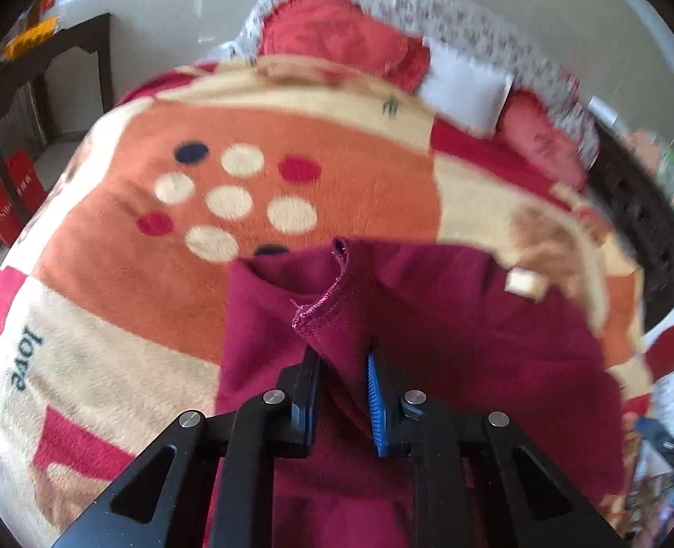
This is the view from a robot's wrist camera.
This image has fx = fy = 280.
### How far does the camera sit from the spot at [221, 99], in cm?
25.2 cm

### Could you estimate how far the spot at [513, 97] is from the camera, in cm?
60.6 cm

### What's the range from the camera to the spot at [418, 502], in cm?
4.4 cm

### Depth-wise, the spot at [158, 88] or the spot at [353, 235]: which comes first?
The spot at [353, 235]

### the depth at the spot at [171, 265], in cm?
17.5 cm

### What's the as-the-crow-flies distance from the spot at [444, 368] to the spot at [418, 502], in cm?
12.6 cm

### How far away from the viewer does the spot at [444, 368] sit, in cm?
15.9 cm

